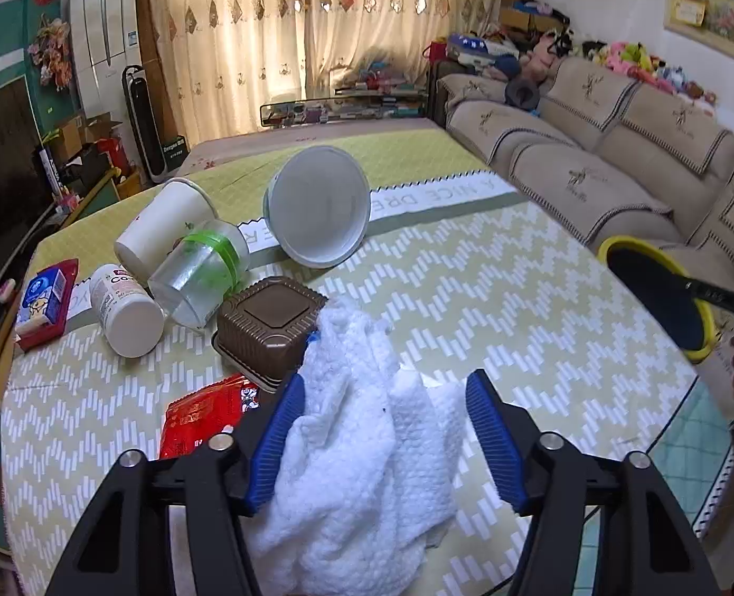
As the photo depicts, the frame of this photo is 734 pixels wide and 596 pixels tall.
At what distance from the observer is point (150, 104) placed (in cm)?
154.2

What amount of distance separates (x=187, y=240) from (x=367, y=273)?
0.140 meters

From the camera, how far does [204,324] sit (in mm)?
209

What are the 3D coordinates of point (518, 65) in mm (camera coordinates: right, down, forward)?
(1032, -1620, 1641)

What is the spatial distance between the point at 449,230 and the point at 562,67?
218.2cm

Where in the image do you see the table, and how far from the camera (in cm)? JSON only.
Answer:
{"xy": [489, 289], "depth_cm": 24.2}

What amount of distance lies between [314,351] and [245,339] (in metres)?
0.049

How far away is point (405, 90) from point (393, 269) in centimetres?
251.5

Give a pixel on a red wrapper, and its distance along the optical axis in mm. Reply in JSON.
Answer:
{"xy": [204, 415], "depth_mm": 147}

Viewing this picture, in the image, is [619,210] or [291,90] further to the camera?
[291,90]

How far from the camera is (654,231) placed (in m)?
0.800

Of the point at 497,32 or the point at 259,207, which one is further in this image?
the point at 497,32

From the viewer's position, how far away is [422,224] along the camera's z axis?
0.297 meters

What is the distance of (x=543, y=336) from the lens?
0.210 meters

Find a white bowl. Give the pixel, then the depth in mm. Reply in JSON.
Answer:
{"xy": [320, 204], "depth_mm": 235}

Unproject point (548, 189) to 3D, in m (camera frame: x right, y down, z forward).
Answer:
(0.726, -0.440, 1.105)

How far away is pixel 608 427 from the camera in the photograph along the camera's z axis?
15.7 centimetres

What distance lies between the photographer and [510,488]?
0.065 metres

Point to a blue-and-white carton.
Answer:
(43, 299)

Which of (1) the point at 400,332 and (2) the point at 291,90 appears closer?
(1) the point at 400,332

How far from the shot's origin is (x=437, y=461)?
117 mm

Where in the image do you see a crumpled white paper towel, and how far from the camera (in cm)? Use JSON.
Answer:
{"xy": [363, 457], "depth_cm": 9.4}

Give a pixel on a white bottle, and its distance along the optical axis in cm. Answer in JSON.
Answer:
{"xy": [125, 310], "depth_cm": 17.0}
